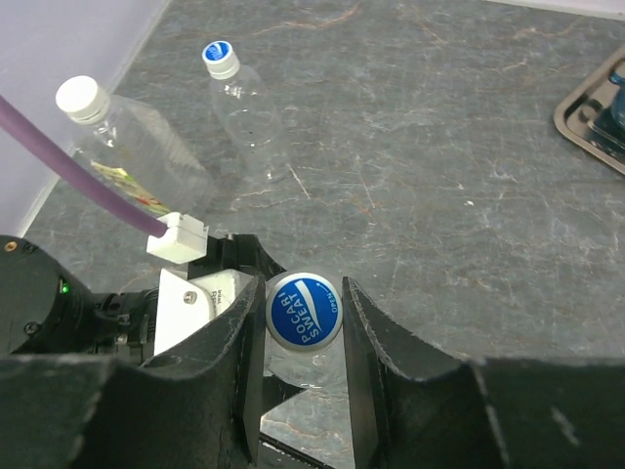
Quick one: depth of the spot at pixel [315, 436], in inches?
17

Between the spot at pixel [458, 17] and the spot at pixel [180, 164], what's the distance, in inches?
19

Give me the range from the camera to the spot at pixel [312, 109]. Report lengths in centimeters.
58

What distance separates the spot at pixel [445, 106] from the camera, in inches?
21

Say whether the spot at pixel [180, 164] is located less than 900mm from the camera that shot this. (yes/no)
Yes

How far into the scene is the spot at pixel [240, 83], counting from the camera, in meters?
0.39

